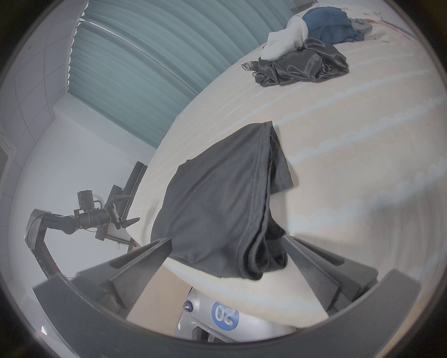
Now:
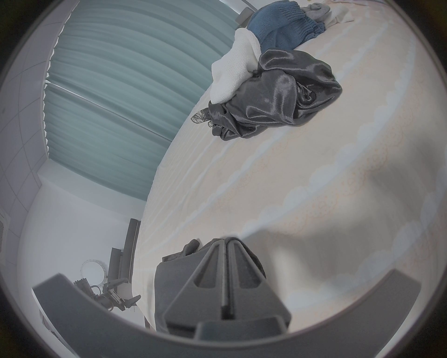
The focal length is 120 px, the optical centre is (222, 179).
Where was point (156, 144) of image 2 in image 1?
[181, 94]
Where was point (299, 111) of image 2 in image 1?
[319, 75]
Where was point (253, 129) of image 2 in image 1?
[289, 79]
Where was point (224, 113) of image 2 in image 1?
[270, 66]
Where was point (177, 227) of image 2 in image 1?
[204, 143]
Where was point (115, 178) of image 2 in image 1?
[131, 120]
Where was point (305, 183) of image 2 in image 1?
[313, 104]
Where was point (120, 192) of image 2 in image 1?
[133, 134]
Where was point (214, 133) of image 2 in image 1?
[256, 80]
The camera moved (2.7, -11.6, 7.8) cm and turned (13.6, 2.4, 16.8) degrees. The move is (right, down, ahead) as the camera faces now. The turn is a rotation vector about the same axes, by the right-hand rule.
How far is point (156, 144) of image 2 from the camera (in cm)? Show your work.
Same point in image 1: (181, 94)
Lens distortion: too large to triangulate
Depth: about 153.6 cm
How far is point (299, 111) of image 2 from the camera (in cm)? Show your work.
Same point in image 1: (319, 75)
Lens distortion: too large to triangulate
Depth: about 10.8 cm
